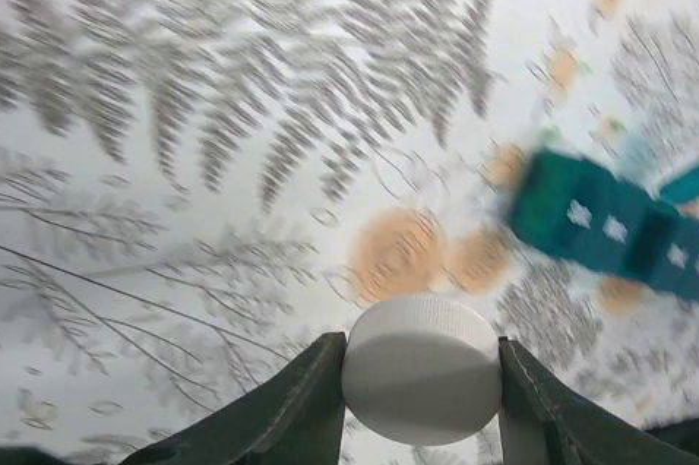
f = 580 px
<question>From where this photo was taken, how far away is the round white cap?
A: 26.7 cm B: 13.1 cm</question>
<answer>B</answer>
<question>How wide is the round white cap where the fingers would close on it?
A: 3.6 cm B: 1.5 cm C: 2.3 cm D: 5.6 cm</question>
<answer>A</answer>
